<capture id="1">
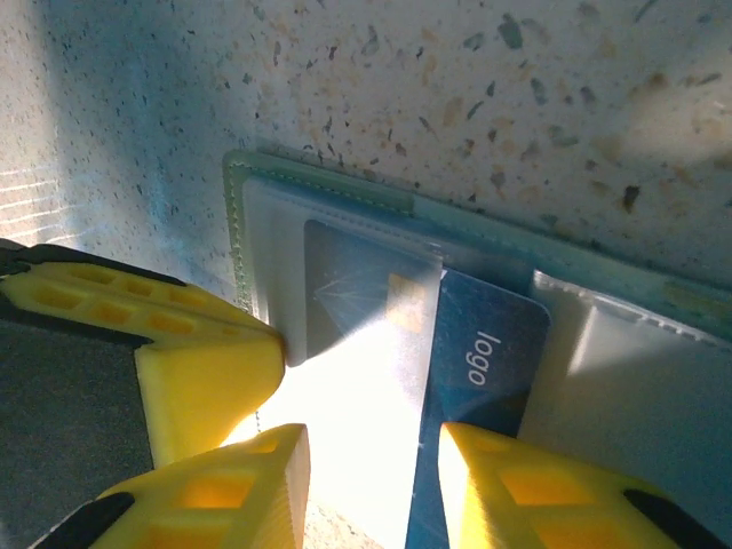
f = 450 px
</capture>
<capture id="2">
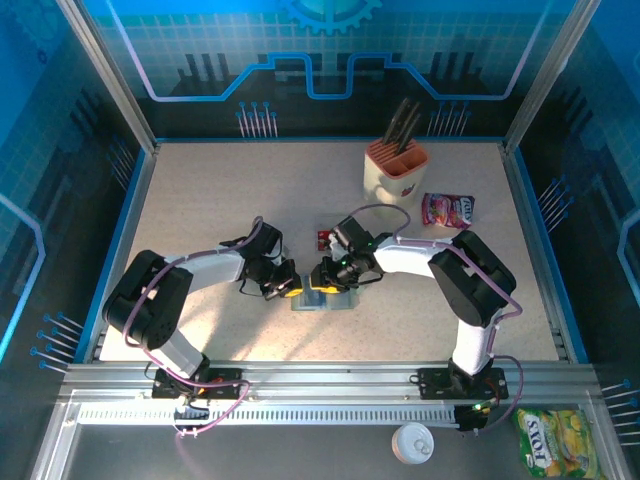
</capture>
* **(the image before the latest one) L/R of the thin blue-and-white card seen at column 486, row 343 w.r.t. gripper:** Right.
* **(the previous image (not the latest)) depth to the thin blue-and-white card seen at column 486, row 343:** 3.1 inches.
